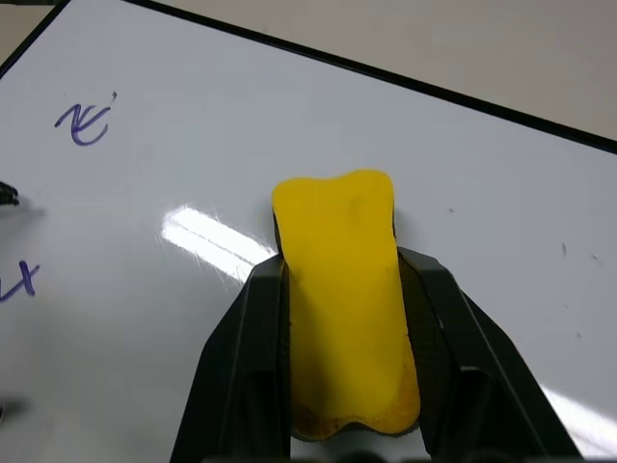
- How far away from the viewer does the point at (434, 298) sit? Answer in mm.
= 74
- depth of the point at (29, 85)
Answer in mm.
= 163
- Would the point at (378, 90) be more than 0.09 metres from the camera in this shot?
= Yep
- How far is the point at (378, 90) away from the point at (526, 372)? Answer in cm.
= 10.9
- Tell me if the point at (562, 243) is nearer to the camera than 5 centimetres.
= Nope
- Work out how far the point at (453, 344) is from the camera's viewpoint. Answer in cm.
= 6.5
